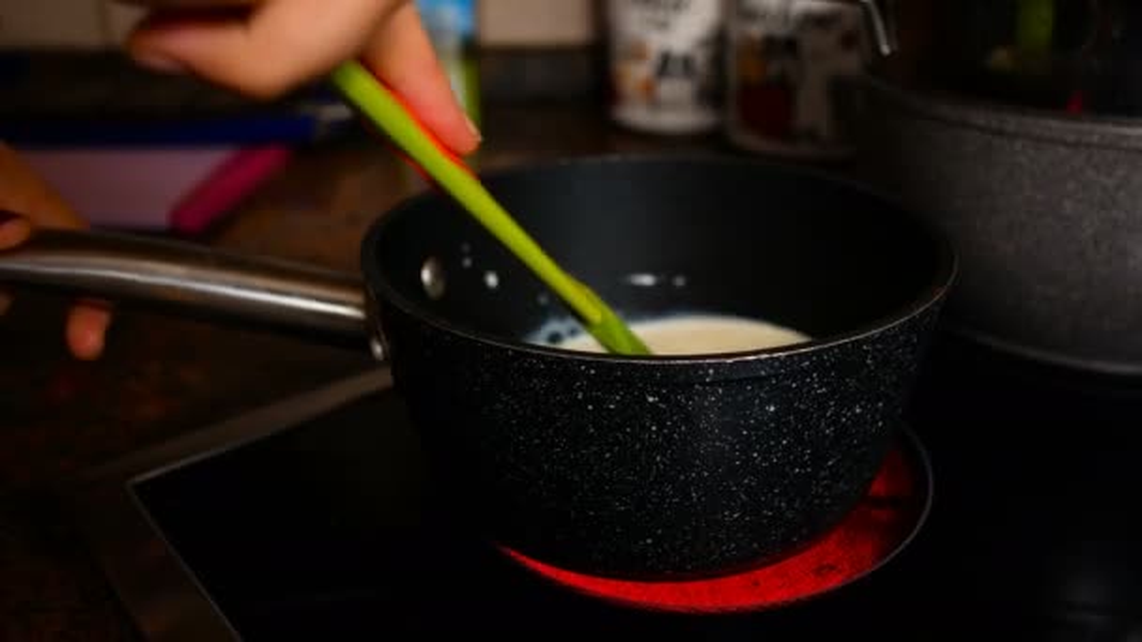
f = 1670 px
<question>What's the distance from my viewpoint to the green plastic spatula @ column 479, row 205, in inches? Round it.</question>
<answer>It's about 17 in away.</answer>
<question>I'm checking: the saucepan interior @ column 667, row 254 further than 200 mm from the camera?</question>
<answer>yes</answer>
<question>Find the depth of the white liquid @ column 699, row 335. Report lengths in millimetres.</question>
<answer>That's 541 mm.</answer>
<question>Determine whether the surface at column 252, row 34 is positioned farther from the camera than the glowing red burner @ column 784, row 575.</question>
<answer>no</answer>
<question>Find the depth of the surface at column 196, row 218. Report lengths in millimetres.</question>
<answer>Its depth is about 690 mm.</answer>
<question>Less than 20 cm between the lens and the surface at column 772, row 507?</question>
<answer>no</answer>
